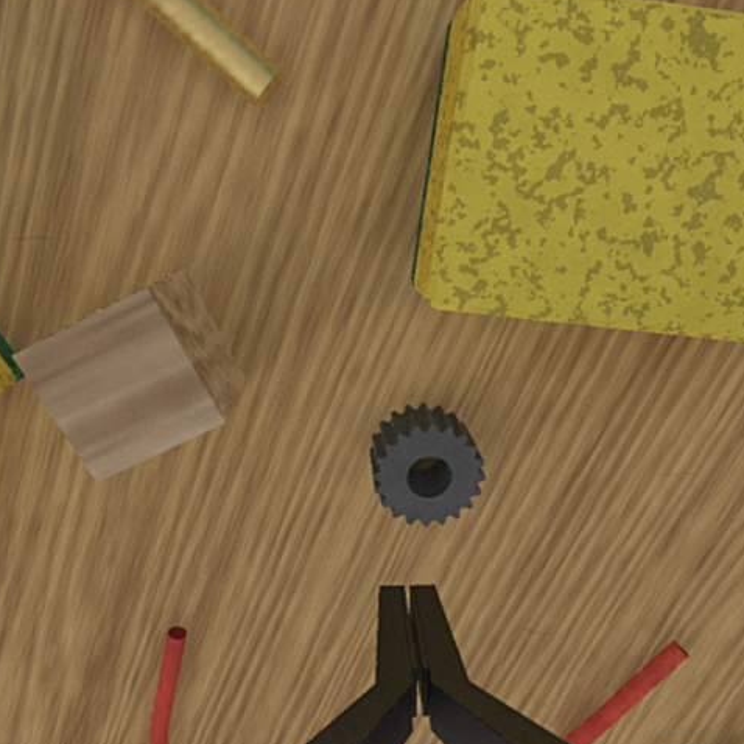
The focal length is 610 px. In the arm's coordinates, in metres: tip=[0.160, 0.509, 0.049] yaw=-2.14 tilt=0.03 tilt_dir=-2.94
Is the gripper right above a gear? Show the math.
Gear: pixel (433, 481)
Spot straight below the gripper: (383, 479)
Gap right in the image ≈ 0.016 m
Gap up in the image ≈ -0.006 m
Image right, in the arm's axes = (cos(yaw), sin(yaw)) = (cos(-2.14), sin(-2.14)) = (-0.539, -0.842)
Image up, in the arm's axes = (-sin(yaw), cos(yaw)) = (0.842, -0.539)
Move = gap right * image right + gap up * image up = 0.016 * (-0.539, -0.842) + (-0.006) * (0.842, -0.539) = (-0.014, -0.010) m
Goal = tip + move = (0.160, 0.509) + (-0.014, -0.010) = (0.146, 0.499) m
Length of the move = sqrt((-0.014)^2 + (-0.010)^2) = 0.017 m
Lined up (within 0.02 m)? 0.017 < 0.02, so yes
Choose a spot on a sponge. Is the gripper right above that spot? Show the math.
Sponge: pixel (660, 167)
Spot straight below the gripper: (383, 479)
Gap right in the image ≈ 0.063 m
Gap up in the image ≈ 0.083 m
Image right, in the arm's axes = (cos(yaw), sin(yaw)) = (cos(-2.14), sin(-2.14)) = (-0.539, -0.842)
Image up, in the arm's axes = (-sin(yaw), cos(yaw)) = (0.842, -0.539)
Move = gap right * image right + gap up * image up = 0.063 * (-0.539, -0.842) + 0.083 * (0.842, -0.539) = (0.036, -0.098) m
Goal = tip + move = (0.160, 0.509) + (0.036, -0.098) = (0.196, 0.411) m
Length of the move = sqrt(0.036^2 + (-0.098)^2) = 0.104 m
Lined up (within 0.02 m)? 0.104 >= 0.02, so no
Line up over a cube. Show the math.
Cube: pixel (136, 375)
Spot straight below the gripper: (383, 479)
Gap right in the image ≈ -0.061 m
Gap up in the image ≈ 0.040 m
Image right, in the arm's axes = (cos(yaw), sin(yaw)) = (cos(-2.14), sin(-2.14)) = (-0.539, -0.842)
Image up, in the arm's axes = (-sin(yaw), cos(yaw)) = (0.842, -0.539)
Move = gap right * image right + gap up * image up = -0.061 * (-0.539, -0.842) + 0.040 * (0.842, -0.539) = (0.067, 0.030) m
Goal = tip + move = (0.160, 0.509) + (0.067, 0.030) = (0.227, 0.539) m
Length of the move = sqrt(0.067^2 + 0.030^2) = 0.073 m
Lined up before the move (within 0.02 m)? 0.073 >= 0.02, so no
